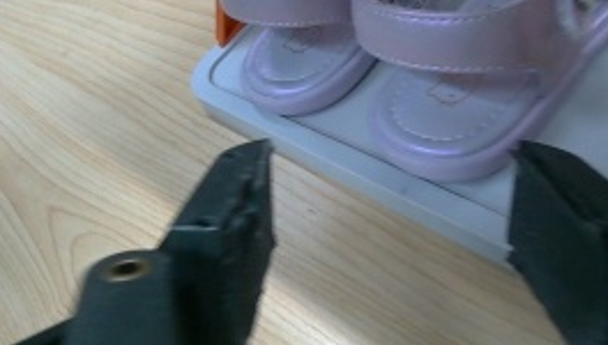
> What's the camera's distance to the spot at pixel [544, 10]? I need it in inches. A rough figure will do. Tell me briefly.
The camera is separated from the spot at pixel [544, 10] by 5 inches.
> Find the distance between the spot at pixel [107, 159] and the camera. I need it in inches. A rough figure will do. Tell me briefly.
Along the camera's viewing axis, the spot at pixel [107, 159] is 10 inches out.
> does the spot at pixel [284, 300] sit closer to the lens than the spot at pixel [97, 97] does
yes
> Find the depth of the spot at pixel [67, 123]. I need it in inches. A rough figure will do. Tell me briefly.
In camera coordinates, the spot at pixel [67, 123] has a depth of 11 inches.
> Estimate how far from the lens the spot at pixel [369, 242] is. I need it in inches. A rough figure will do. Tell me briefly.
The spot at pixel [369, 242] lies at roughly 7 inches from the camera.
